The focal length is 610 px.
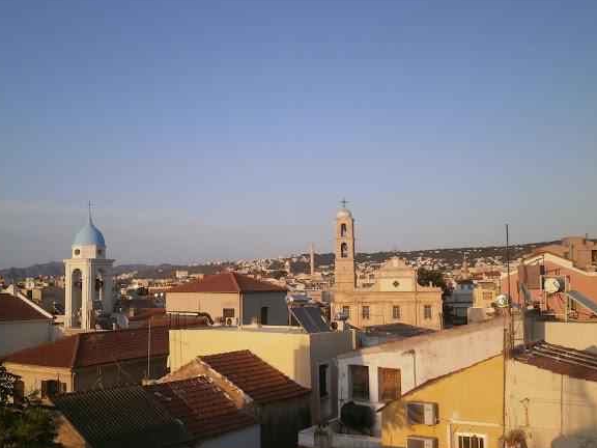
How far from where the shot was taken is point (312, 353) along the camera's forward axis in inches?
681

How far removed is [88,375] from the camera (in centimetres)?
2131

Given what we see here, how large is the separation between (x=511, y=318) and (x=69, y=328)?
1115 inches

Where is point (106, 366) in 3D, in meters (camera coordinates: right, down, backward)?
(-6.88, 5.10, -21.87)

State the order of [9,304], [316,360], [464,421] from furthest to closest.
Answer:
[9,304]
[316,360]
[464,421]

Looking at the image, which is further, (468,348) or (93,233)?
(93,233)

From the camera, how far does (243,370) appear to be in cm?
1684

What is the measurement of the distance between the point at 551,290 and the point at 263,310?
19.9m

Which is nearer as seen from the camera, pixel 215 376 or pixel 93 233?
pixel 215 376

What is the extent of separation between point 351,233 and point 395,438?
173ft

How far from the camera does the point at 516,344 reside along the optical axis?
1338cm

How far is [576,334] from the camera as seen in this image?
14.3 metres

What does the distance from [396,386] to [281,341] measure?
3937 mm

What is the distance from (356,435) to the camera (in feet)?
46.2

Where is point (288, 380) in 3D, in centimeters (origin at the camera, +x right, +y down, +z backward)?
(-28, 442, -1740)

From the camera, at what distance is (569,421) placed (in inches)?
389

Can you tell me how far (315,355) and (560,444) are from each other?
27.6 ft

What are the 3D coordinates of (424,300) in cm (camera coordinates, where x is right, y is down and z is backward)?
(1127, 683, -5527)

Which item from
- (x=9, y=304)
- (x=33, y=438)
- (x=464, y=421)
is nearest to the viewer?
(x=33, y=438)

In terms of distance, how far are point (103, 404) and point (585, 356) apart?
9936 millimetres

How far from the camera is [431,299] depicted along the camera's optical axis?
55062 millimetres

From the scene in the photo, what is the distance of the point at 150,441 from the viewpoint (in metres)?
12.8
